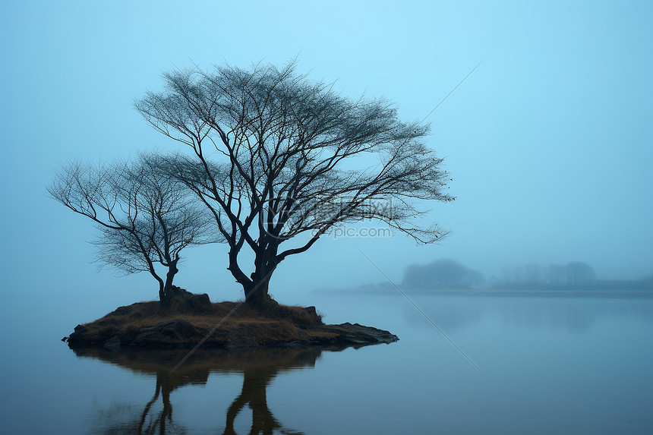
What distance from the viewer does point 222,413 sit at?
717 centimetres

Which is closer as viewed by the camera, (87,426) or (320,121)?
(87,426)

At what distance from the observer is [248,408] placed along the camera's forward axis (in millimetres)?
7492

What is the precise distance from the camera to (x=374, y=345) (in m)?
16.4

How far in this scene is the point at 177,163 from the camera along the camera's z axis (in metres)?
18.8

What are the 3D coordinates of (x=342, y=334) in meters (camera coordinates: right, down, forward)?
(0.56, 3.99, 17.52)

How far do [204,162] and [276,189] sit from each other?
3.09 meters

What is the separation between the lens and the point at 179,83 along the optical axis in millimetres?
17547

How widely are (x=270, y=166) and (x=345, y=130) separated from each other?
2919 millimetres

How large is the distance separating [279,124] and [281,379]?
984 centimetres

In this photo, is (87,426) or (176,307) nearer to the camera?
(87,426)

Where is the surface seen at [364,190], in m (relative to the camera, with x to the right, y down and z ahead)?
(1.40, -1.02, 19.16)

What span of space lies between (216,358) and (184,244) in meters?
7.81

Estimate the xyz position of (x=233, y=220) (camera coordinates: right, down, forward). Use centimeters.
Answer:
(-335, 11, 1850)

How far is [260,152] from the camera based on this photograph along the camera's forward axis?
61.8 feet

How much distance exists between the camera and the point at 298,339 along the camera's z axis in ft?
53.5

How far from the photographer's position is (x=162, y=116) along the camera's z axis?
18.2 m

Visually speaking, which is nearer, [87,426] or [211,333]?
[87,426]

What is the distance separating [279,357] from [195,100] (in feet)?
31.0

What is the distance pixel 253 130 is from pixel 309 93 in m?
2.29

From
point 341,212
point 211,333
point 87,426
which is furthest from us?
point 341,212

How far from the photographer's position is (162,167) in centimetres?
1853

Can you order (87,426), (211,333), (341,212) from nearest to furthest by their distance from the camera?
(87,426), (211,333), (341,212)
